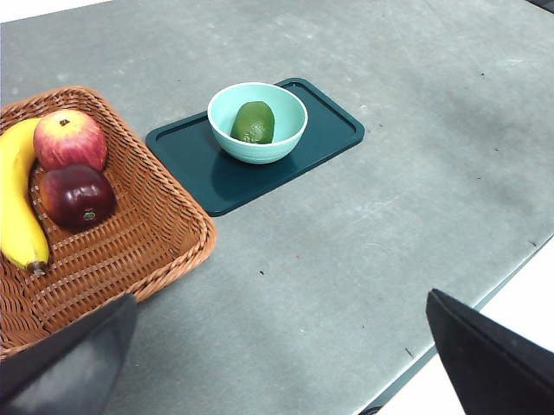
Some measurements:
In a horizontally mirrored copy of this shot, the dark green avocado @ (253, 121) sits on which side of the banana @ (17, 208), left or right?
Left.
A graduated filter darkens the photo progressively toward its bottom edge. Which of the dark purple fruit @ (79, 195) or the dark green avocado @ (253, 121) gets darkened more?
The dark purple fruit.
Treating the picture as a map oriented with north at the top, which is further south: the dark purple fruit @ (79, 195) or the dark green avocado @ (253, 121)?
The dark purple fruit.
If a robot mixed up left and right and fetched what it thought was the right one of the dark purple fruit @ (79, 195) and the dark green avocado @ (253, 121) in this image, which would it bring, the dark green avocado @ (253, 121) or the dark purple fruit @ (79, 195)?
The dark purple fruit.
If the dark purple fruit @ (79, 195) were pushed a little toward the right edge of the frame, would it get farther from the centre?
No.
